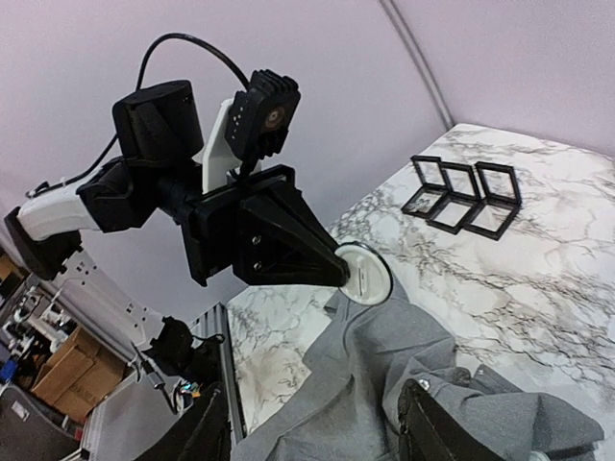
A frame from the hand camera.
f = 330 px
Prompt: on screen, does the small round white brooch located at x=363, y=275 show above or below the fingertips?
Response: above

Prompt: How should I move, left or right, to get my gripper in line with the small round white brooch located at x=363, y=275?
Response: right

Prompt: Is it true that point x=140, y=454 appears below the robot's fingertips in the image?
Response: yes

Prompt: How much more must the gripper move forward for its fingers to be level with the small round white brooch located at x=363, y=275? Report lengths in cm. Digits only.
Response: 9.4

